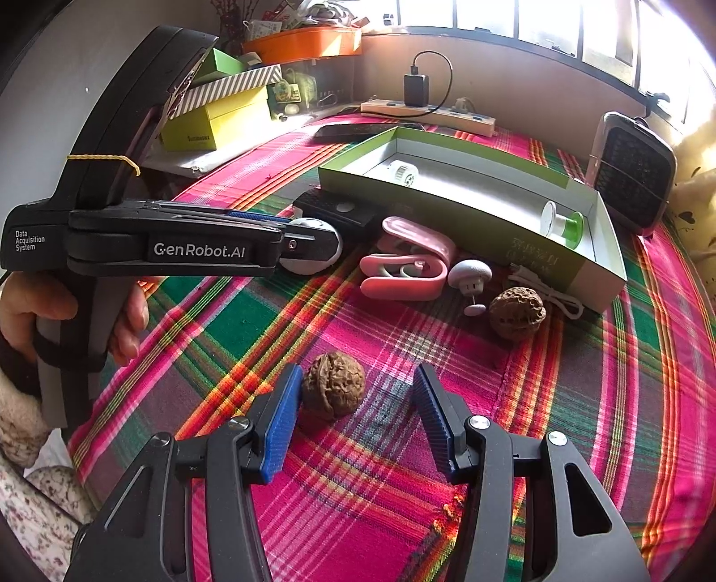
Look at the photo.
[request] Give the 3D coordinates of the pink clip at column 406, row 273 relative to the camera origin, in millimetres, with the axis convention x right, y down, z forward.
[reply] [28, -15, 153]
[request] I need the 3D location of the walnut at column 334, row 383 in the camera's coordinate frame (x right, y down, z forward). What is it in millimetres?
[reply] [-8, 32, 104]
